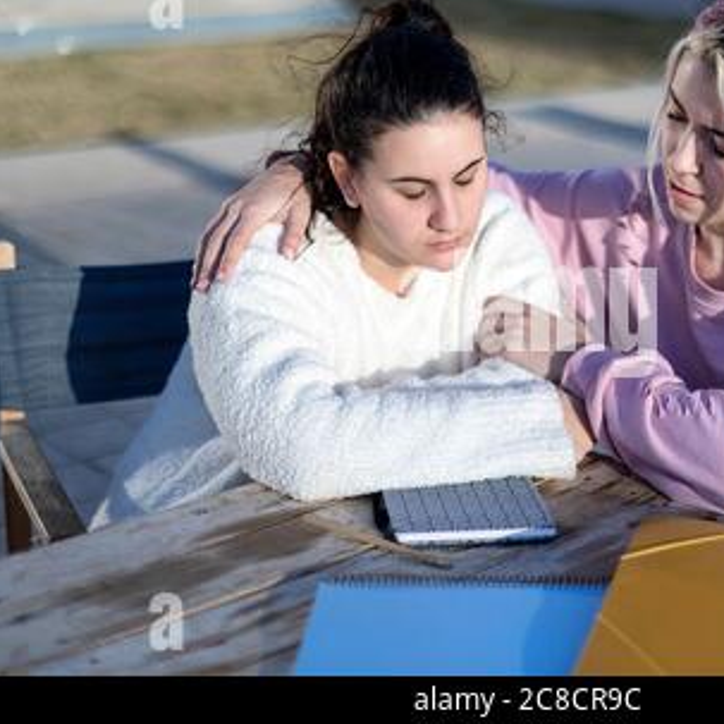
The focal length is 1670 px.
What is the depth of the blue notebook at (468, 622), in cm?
182.7
